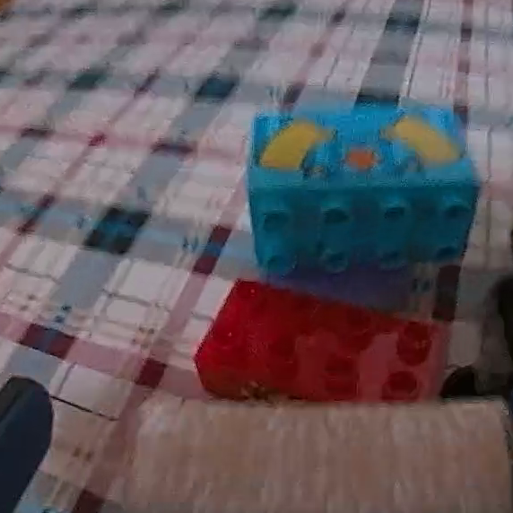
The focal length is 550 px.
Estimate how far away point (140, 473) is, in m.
0.094
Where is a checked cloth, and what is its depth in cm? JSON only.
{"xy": [36, 209], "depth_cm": 22.1}
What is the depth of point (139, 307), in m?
0.181
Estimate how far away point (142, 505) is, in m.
0.092
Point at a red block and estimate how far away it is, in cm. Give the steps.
Position in the image: (275, 343)
Endpoints: (207, 333), (440, 379)
Apparent span = √((440 − 207)² + (379 − 333)²) = 237 px
Physical span ≈ 6.3 cm
Depth = focal length × physical span ÷ apparent span = 550 × 6.3 ÷ 237 = 14.6 cm
